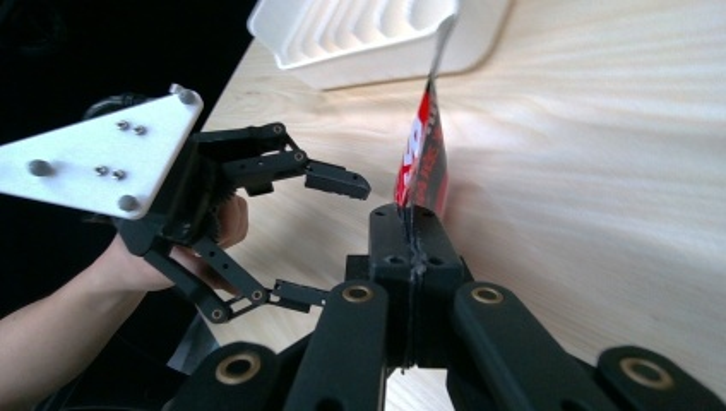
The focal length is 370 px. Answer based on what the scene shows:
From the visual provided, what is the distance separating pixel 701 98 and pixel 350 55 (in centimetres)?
21.5

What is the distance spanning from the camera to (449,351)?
7.7cm

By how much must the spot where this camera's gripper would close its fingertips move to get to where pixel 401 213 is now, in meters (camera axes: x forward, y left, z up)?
(0.004, -0.003, 0.004)

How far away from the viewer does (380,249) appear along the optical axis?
0.286ft

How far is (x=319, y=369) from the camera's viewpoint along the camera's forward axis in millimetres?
53

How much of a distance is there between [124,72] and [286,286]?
109.4 centimetres

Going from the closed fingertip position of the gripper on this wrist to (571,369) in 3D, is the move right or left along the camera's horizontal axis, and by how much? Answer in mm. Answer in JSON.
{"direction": "right", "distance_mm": 21}

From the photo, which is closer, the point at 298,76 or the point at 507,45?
the point at 507,45

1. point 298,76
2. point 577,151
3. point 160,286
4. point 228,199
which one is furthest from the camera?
point 298,76

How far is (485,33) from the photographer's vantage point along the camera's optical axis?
24.1cm

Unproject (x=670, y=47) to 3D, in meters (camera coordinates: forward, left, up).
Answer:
(0.181, -0.151, 0.078)

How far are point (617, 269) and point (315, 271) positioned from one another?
0.649 feet

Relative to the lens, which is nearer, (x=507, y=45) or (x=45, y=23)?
(x=507, y=45)

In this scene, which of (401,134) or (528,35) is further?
(401,134)

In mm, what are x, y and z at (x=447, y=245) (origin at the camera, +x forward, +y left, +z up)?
(88, -20, -10)

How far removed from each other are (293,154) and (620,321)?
0.184m

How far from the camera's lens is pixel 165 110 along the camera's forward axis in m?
0.154

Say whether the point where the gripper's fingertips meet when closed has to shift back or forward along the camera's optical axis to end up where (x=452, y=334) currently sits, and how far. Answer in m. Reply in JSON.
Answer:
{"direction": "back", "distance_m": 0.038}

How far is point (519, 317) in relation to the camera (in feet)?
0.210

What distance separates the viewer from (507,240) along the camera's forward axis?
19.6cm

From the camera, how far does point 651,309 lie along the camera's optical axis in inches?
5.73

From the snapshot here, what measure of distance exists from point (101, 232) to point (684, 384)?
1303 millimetres

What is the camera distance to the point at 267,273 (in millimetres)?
334

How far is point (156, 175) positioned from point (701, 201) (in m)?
0.221

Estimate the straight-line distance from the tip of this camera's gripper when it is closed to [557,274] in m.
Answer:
0.106

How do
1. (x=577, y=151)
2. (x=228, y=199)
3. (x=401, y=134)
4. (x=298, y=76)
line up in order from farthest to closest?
(x=298, y=76), (x=401, y=134), (x=228, y=199), (x=577, y=151)

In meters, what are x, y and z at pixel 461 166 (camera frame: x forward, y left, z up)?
(0.237, -0.063, 0.024)
